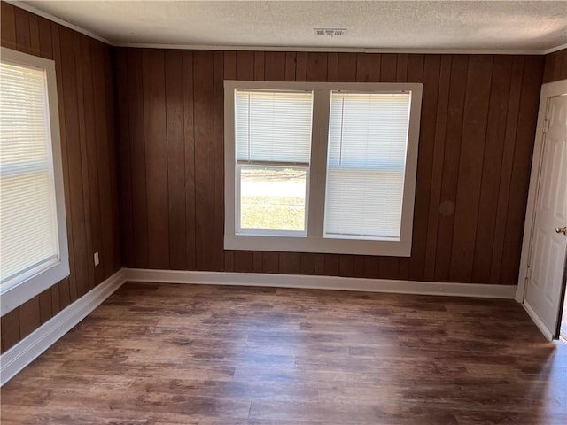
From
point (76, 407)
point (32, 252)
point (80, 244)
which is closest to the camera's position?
point (76, 407)

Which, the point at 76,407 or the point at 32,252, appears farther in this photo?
the point at 32,252

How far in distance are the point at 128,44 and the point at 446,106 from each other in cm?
298

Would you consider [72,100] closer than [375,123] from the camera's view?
Yes

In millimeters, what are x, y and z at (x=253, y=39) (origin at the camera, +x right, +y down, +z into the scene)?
(-248, -1448, 3584)

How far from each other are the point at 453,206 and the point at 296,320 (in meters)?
1.85

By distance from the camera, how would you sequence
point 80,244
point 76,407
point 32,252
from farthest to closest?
point 80,244 → point 32,252 → point 76,407

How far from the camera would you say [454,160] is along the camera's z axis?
4012mm

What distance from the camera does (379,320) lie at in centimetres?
367

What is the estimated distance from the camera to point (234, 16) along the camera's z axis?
9.23 feet

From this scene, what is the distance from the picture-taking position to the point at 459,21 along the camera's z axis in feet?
9.22

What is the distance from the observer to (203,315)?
3689mm

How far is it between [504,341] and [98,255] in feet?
11.5

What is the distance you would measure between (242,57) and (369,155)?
1.50 metres

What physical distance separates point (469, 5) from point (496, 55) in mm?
1622

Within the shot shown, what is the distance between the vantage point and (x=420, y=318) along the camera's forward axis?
146 inches

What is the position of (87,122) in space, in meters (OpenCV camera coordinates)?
(-1.64, -0.75, 3.57)

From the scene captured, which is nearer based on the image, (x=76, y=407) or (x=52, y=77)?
(x=76, y=407)

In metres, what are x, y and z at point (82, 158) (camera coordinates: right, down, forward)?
(-1.65, -0.45, 3.52)

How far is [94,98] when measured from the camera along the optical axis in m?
3.69

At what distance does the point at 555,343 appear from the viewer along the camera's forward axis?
3295 millimetres

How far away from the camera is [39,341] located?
9.82 ft

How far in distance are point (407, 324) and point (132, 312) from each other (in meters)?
2.35
